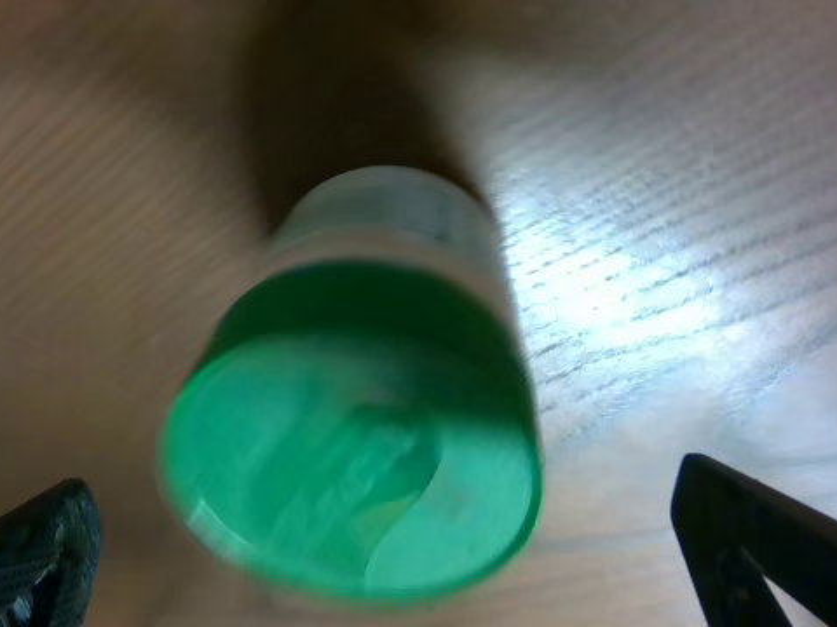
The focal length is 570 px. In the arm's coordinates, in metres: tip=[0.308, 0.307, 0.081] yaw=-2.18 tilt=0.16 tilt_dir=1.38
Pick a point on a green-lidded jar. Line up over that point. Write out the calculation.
Green-lidded jar: pixel (349, 451)
Where the gripper would land: (372, 514)
Error right in the picture ≈ -0.004 m
Error up in the picture ≈ 0.013 m
Picture right, in the arm's axes = (cos(yaw), sin(yaw)) = (cos(-2.18), sin(-2.18)) = (-0.572, -0.820)
Picture up, in the arm's axes = (-sin(yaw), cos(yaw)) = (0.820, -0.572)
Move = error right * picture right + error up * picture up = -0.004 * (-0.572, -0.820) + 0.013 * (0.820, -0.572) = (0.013, -0.004) m
New position = tip + move = (0.308, 0.307) + (0.013, -0.004) = (0.321, 0.303) m
Length of the move = sqrt(0.013^2 + (-0.004)^2) = 0.014 m
Lined up to begin with (within 0.02 m)? 0.014 < 0.02, so yes
